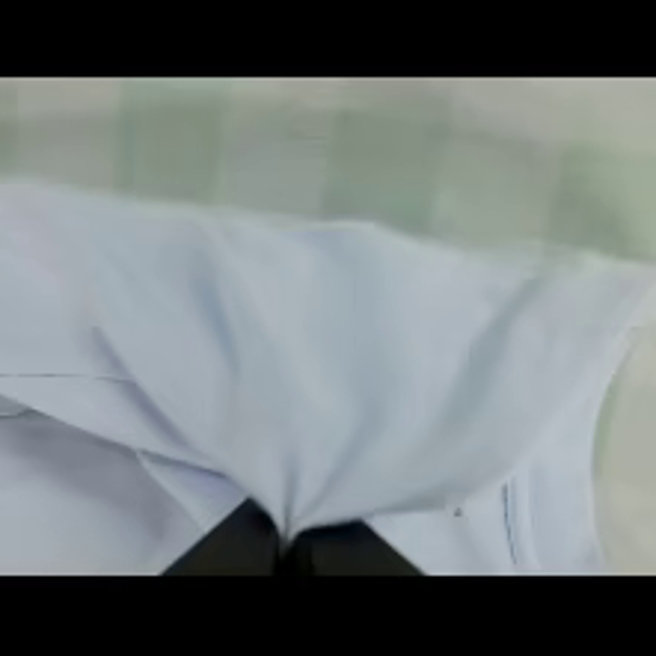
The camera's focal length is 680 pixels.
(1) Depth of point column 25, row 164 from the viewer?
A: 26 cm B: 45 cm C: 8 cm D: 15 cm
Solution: A
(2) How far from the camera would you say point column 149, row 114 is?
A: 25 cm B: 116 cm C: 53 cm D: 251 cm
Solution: A
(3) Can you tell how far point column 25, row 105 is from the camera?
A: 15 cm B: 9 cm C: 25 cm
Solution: C
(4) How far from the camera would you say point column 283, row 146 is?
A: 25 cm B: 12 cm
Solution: A
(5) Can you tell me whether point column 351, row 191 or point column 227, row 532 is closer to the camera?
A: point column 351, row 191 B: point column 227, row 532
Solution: B
